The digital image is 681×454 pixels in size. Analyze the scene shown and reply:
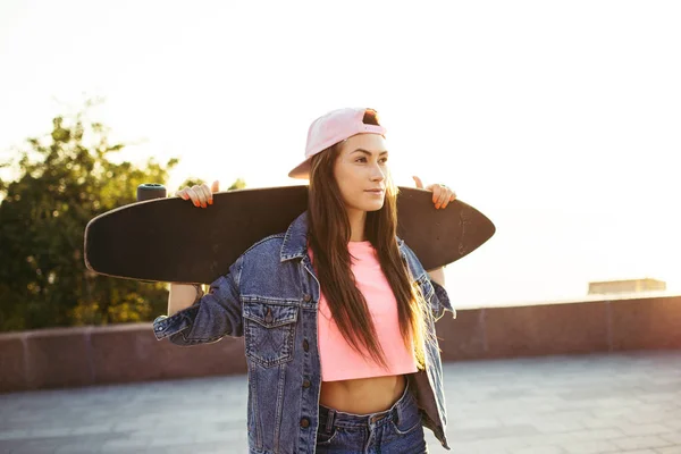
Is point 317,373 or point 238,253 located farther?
point 238,253

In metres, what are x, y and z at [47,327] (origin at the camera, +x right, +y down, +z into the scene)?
(-3.12, 1.07, 6.51)

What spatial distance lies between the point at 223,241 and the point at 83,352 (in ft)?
13.5

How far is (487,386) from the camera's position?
552cm

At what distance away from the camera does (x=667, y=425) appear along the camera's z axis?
14.6 feet

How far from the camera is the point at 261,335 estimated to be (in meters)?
1.96

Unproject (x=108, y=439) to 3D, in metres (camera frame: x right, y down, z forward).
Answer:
(-1.72, 1.58, 4.54)

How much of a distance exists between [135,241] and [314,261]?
0.81 meters

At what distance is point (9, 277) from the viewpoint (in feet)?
21.5

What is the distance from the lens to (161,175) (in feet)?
23.1

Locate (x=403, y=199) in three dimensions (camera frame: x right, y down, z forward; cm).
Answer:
(27, -12, 267)

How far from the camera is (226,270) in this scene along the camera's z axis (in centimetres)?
240

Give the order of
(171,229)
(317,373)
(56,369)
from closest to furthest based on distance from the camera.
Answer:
(317,373), (171,229), (56,369)

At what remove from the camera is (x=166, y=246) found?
2404 millimetres

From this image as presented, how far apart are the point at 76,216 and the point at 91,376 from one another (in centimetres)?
172

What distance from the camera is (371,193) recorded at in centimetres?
206

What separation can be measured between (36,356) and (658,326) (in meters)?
6.36

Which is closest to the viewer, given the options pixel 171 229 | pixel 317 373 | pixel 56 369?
pixel 317 373

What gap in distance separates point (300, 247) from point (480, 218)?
126 centimetres

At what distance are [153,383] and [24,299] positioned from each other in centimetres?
186

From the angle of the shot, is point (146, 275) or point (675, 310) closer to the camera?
point (146, 275)

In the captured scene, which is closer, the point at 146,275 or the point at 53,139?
the point at 146,275

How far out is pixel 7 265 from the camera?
650 cm
